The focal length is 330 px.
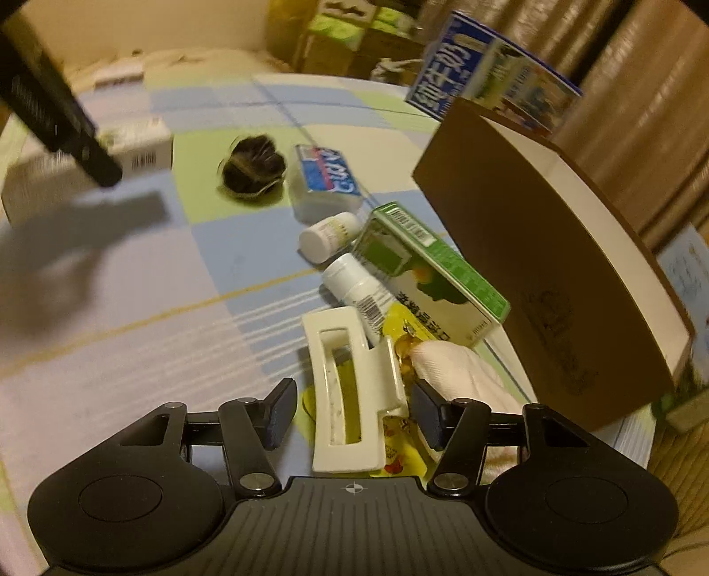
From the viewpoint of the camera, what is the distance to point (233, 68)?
3.521 ft

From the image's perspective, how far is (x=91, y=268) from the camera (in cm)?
16.0

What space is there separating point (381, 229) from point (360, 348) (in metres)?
0.09

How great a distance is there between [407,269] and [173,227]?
16.7 cm

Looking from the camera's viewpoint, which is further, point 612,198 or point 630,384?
point 612,198

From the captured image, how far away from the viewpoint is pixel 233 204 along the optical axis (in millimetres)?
241

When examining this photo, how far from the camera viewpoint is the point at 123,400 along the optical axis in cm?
13.1

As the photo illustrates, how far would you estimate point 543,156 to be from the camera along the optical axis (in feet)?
1.31

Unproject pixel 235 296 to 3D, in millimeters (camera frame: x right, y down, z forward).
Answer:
(-73, -6, 194)

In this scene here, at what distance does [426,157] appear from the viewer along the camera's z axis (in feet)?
1.13

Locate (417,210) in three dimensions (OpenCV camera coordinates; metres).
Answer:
(0.066, -0.101, 0.331)

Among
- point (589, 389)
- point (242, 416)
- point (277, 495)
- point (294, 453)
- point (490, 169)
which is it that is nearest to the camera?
point (277, 495)

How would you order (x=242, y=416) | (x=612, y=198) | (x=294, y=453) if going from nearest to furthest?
(x=242, y=416) < (x=294, y=453) < (x=612, y=198)

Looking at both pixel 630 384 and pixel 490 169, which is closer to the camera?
pixel 630 384

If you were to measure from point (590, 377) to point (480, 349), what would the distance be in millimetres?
95

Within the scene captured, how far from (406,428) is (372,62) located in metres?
1.33

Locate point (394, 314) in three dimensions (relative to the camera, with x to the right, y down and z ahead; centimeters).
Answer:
(2.5, 0.5, 20.6)

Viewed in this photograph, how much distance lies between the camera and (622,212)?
1.01 meters

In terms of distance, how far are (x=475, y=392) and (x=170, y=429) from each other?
133 mm

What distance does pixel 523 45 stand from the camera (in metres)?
1.04

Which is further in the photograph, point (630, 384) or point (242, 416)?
point (630, 384)

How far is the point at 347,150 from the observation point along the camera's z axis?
35.5 cm

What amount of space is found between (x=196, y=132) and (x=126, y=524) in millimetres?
347
